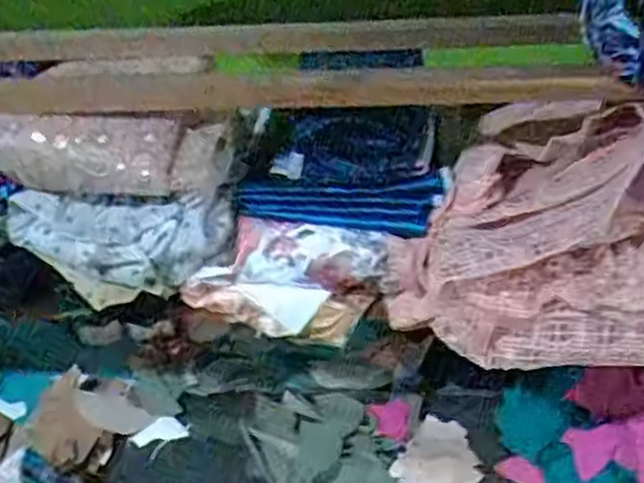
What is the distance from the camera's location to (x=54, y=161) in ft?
2.217

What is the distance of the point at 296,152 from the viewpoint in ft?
2.343

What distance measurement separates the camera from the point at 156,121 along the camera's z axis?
0.675m

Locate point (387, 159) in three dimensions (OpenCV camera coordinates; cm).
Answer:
(6.2, -7.7, 70.9)

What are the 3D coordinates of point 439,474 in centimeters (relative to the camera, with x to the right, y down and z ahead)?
(13.7, 27.1, 86.6)

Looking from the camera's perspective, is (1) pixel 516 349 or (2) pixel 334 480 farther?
(2) pixel 334 480

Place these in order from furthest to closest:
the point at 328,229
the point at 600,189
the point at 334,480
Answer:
the point at 334,480
the point at 328,229
the point at 600,189

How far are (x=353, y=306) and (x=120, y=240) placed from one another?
0.233 meters

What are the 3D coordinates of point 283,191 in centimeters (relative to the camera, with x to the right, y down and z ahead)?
(-3.7, -4.8, 73.0)

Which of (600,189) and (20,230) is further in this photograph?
(20,230)

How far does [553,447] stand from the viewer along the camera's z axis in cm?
88.1

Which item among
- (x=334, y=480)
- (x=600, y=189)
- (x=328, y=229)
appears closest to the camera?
(x=600, y=189)

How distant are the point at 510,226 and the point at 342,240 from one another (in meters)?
0.156

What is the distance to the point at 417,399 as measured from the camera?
3.207ft

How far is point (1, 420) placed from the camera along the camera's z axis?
1021 mm

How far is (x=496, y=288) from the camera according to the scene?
66.9 centimetres

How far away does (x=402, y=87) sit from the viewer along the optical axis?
0.637 m

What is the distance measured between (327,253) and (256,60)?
0.670 ft

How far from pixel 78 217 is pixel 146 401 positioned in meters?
0.371

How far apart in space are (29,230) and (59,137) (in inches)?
4.37

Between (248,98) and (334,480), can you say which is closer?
(248,98)

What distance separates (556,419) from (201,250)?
0.496 m

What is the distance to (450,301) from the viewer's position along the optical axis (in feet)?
2.160
